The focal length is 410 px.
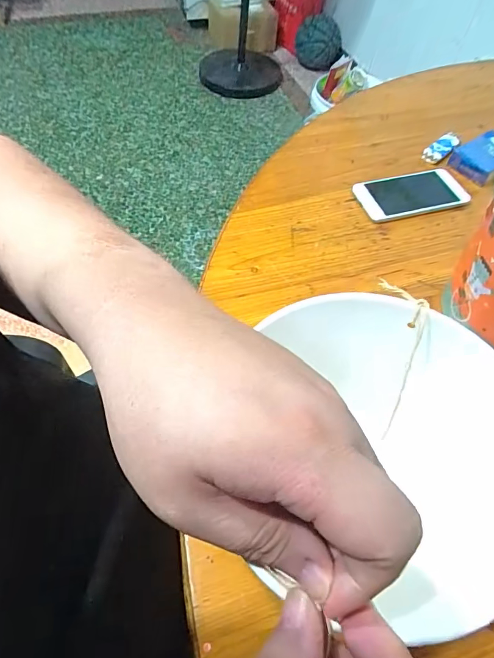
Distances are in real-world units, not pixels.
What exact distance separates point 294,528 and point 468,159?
0.548 meters

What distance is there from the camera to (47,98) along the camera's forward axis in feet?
6.498

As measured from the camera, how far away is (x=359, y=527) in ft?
0.412

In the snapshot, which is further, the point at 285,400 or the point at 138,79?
the point at 138,79

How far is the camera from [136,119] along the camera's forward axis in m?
1.871

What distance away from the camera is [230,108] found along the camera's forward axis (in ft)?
6.369

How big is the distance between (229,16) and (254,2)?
0.179m

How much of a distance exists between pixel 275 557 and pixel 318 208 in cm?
41.0

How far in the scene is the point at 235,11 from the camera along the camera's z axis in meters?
2.167

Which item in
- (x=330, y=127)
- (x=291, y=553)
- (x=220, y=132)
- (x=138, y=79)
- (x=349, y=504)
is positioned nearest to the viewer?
(x=349, y=504)

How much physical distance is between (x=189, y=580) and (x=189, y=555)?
0.047 ft

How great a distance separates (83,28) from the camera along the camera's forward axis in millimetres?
2299

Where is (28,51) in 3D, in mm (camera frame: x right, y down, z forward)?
(-1131, -1441, 2138)

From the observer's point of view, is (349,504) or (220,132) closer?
(349,504)

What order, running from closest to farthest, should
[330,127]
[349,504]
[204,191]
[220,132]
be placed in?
[349,504], [330,127], [204,191], [220,132]

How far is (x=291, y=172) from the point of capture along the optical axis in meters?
0.514

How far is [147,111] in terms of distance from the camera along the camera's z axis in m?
1.911

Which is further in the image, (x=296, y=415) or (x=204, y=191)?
(x=204, y=191)

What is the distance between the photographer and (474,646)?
269 millimetres

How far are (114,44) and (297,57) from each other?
1025 mm

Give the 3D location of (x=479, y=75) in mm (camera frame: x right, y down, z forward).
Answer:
(358, -391, 636)

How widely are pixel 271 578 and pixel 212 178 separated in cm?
166.0

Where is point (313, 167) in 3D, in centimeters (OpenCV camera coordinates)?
(8.4, -20.3, 51.8)
